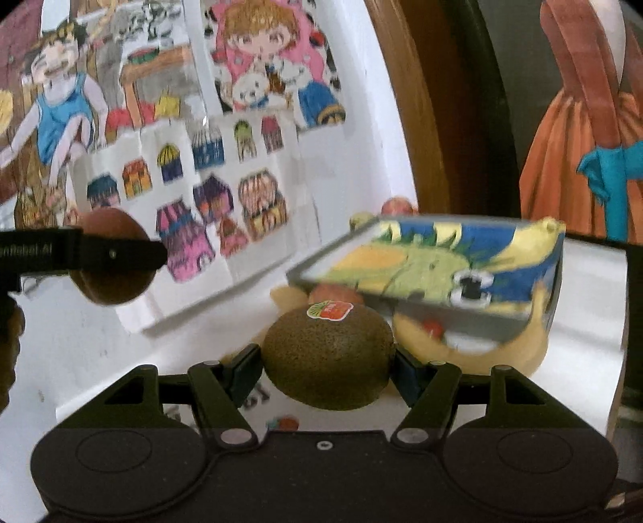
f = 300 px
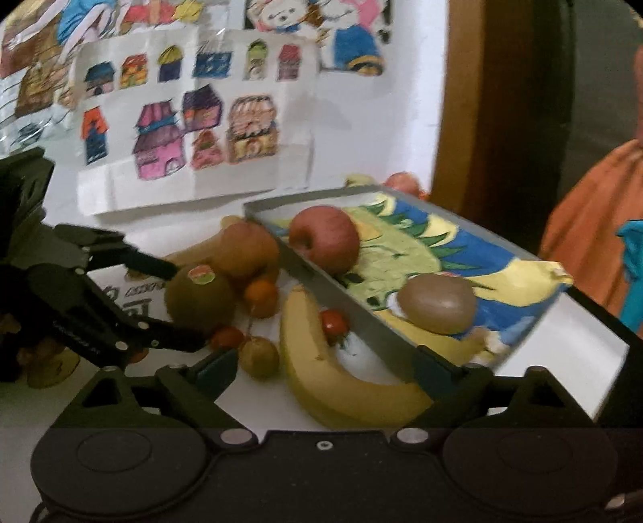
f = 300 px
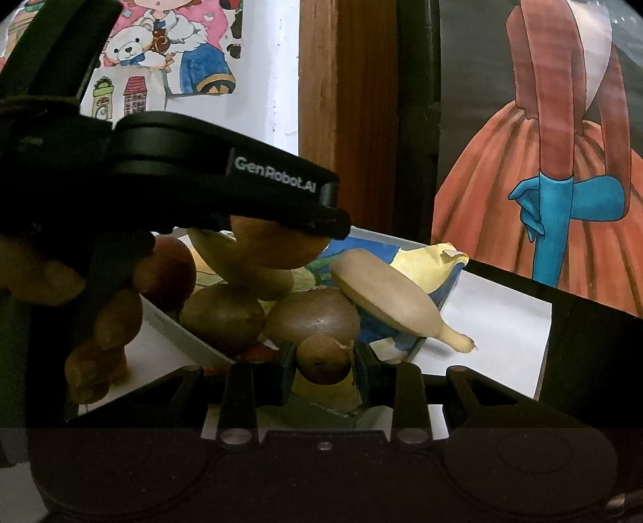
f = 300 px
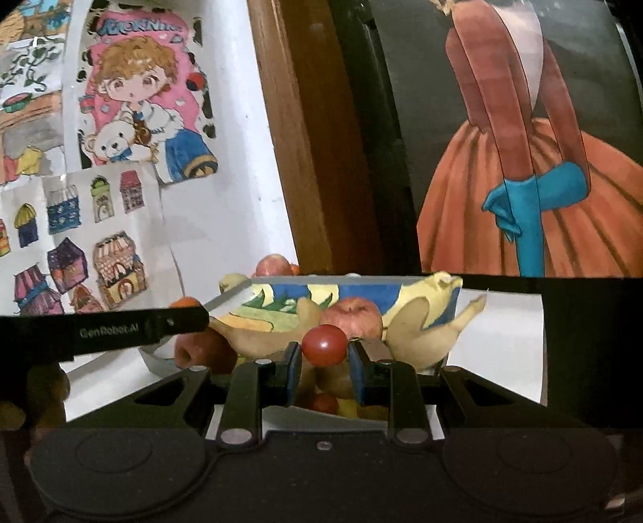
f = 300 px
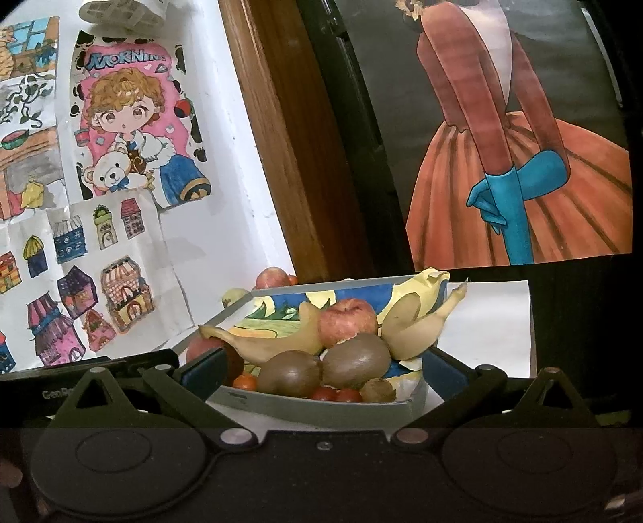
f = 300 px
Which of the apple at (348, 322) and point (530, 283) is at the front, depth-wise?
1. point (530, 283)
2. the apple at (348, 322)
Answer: 2
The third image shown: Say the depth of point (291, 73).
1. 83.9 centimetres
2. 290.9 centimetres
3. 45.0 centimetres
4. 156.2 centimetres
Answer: 3
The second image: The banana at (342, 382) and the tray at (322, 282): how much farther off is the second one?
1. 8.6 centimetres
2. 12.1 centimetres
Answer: 1
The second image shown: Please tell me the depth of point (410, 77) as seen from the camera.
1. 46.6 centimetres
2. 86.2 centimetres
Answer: 1
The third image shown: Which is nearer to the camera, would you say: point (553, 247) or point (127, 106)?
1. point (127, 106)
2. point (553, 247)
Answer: 1
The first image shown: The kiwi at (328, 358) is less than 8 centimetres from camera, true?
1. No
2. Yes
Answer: 1
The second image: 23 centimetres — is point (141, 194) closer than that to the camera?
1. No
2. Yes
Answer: 1
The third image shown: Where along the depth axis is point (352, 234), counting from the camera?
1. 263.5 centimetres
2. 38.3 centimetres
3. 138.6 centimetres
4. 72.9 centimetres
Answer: 2
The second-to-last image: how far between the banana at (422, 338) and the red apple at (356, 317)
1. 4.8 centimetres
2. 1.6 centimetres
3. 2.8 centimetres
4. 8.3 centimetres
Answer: 4
